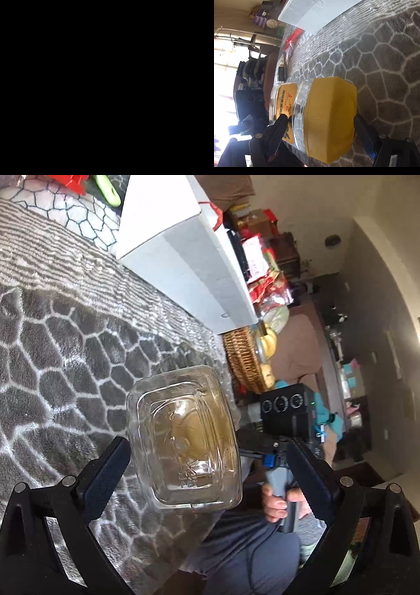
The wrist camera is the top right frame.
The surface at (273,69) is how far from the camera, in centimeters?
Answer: about 108.1 cm
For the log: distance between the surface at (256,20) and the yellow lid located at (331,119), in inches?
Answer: about 91.2 in
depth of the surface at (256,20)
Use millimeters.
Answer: about 1527 mm
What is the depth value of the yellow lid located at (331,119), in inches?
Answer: about 3.5 in
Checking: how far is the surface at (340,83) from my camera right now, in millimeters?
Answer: about 103 mm
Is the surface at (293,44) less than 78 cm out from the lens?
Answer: yes
